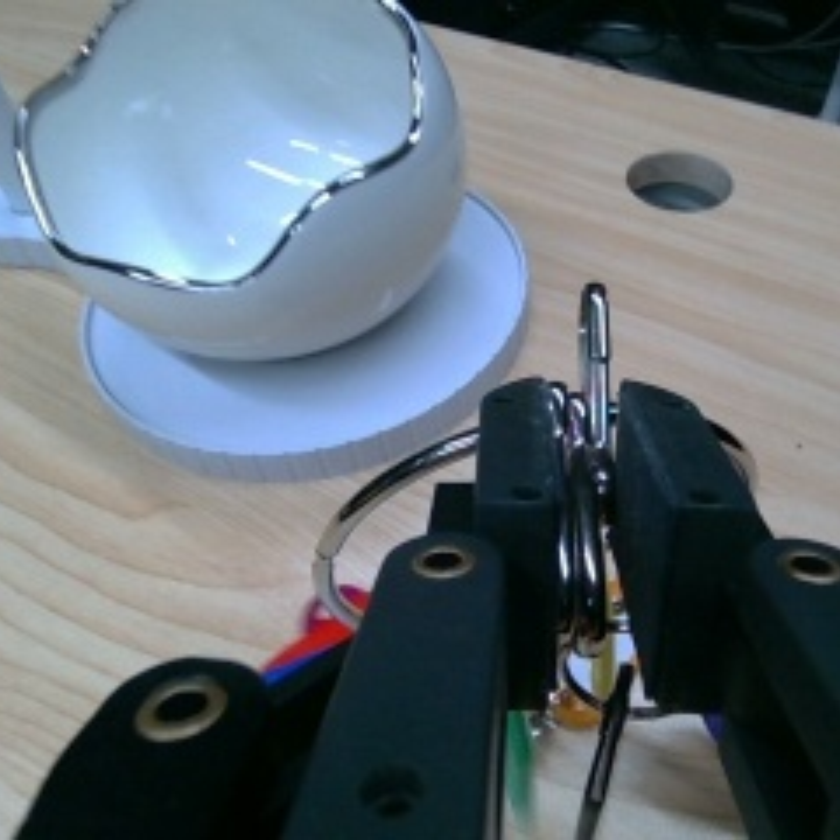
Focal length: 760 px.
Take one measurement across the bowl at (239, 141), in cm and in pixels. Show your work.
Physical size ≈ 13.2 cm
Edge pixels: (26, 180), (463, 180)
Size in pixels = 463 - 26 = 437 px
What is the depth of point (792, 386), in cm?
27.4
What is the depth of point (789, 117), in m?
0.39
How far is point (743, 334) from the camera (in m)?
0.29
